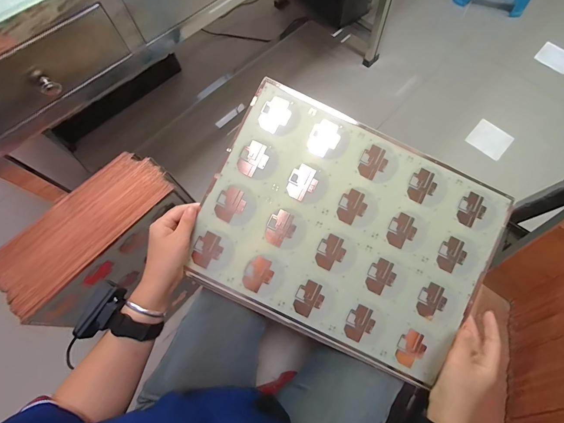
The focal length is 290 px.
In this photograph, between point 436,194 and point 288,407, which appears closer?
point 436,194

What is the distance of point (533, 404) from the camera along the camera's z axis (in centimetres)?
48.5

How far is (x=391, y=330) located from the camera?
17.34 inches

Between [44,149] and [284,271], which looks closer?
[284,271]

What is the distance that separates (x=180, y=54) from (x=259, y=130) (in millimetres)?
1010

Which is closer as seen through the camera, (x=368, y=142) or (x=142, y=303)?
(x=142, y=303)

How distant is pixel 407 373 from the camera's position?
43.7 centimetres

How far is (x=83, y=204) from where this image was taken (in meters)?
0.583

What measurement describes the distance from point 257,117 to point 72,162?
88.0cm

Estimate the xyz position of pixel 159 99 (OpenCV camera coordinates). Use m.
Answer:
(-0.518, -0.480, 1.246)

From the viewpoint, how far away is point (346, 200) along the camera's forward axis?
449 millimetres

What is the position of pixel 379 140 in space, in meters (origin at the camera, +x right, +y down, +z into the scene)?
(0.161, -0.117, 0.455)

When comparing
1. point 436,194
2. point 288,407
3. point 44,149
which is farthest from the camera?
point 44,149

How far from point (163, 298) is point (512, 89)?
75.82 inches

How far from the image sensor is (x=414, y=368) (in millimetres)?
436

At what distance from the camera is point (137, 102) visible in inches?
47.64

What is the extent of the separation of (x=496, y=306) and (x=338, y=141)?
1.813 feet

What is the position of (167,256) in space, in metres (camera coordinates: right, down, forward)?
(-0.155, 0.061, 0.408)

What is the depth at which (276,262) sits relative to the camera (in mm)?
454

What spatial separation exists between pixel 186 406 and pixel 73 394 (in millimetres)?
141

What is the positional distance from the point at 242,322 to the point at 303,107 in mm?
392

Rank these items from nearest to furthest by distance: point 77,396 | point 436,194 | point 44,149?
point 77,396, point 436,194, point 44,149

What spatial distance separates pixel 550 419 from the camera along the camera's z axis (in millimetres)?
448
